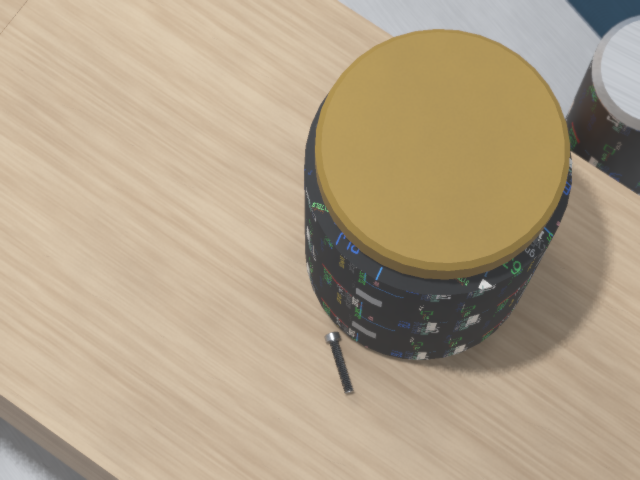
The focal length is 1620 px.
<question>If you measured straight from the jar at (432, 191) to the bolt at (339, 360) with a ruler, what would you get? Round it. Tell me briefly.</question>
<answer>Best guess: 13 centimetres.</answer>
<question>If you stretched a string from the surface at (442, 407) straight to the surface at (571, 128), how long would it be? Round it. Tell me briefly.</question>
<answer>33 centimetres</answer>
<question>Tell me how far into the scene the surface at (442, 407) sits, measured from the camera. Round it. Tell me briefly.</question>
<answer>Somewhere near 63 centimetres.</answer>
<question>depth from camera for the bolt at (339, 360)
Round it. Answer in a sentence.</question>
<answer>The bolt at (339, 360) sits about 63 centimetres away.</answer>
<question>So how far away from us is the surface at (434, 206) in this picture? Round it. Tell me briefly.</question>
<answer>Looks like 51 centimetres.</answer>
